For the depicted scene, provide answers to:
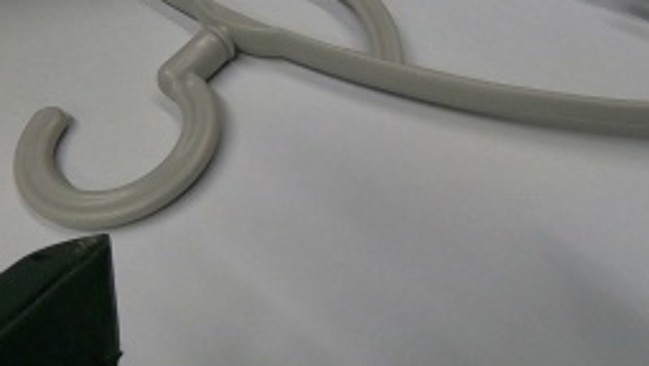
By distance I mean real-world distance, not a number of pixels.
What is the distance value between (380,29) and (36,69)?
0.406 feet

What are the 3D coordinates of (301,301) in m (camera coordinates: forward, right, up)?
(0.139, -0.006, -0.030)

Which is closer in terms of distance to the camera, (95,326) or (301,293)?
(95,326)

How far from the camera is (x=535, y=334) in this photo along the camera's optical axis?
129 mm

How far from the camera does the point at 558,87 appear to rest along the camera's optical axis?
17.7 cm

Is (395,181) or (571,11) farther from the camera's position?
(571,11)

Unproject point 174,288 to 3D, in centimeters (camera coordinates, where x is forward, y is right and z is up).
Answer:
(14.3, -3.9, -2.8)

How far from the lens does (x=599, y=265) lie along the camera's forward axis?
5.46 inches

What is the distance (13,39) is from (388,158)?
153 mm

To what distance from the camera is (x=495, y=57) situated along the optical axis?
7.39 inches

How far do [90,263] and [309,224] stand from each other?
0.088 metres

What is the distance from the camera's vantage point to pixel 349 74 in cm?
18.1

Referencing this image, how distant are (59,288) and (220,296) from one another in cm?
8.1

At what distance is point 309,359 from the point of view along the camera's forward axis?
12.9 centimetres

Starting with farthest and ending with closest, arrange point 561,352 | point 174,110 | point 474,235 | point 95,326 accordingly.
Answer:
point 174,110, point 474,235, point 561,352, point 95,326

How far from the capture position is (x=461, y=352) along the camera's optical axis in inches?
5.04

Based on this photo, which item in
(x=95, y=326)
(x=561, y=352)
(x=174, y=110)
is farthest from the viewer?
(x=174, y=110)

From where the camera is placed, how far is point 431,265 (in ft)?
0.466

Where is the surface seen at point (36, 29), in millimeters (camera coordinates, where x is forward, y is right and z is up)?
(216, -111, 59)

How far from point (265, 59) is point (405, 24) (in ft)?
0.170

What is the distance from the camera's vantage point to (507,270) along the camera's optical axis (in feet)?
0.459

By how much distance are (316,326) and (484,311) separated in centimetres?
4.1
